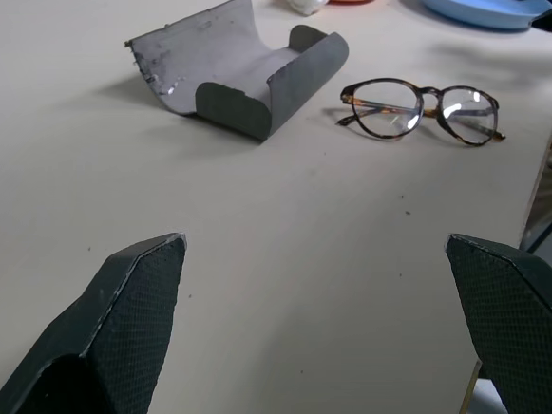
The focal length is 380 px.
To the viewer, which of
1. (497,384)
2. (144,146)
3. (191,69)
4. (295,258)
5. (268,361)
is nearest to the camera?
(497,384)

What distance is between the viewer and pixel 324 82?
311 mm

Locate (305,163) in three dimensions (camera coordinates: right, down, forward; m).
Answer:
(0.018, -0.027, 0.233)

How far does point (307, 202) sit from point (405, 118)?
5.23 inches

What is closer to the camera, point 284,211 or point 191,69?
point 284,211

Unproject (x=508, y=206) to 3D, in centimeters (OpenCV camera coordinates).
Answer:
(14.2, 0.0, 22.6)

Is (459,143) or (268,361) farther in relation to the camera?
(459,143)

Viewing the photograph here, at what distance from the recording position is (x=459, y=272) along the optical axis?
9.5cm

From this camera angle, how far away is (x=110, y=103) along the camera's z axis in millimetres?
259

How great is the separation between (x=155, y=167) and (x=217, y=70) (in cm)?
13.2

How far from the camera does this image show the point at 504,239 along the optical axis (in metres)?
0.203

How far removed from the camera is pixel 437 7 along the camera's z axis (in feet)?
1.668

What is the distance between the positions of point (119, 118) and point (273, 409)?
0.671ft

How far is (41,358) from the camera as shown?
5.5cm

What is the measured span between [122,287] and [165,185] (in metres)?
0.145

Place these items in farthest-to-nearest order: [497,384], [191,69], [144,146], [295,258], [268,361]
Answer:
[191,69] → [144,146] → [295,258] → [268,361] → [497,384]

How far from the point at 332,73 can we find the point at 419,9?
1.008 ft

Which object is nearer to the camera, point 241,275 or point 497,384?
point 497,384

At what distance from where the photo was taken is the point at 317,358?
141 mm

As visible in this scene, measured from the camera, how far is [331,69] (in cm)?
31.2

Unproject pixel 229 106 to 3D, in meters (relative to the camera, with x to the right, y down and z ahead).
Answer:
(-0.030, -0.064, 0.241)

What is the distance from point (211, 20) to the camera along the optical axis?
0.997 feet

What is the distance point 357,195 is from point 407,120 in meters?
0.105
